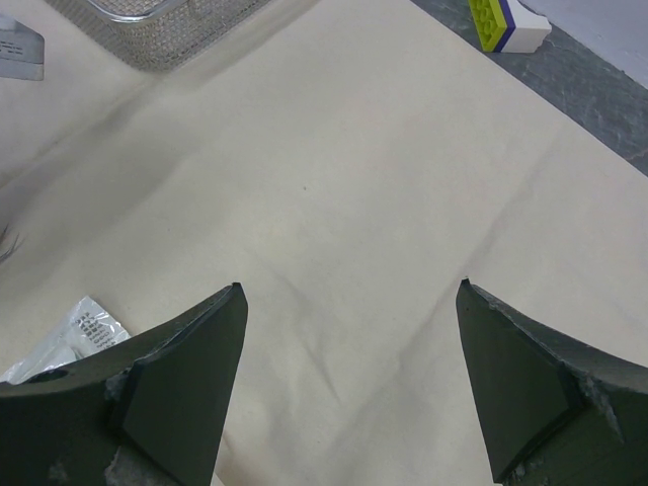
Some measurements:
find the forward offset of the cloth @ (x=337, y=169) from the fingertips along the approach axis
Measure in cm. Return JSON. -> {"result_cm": 19.0}
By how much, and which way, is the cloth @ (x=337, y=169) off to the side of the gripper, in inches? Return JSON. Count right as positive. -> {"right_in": -0.5}
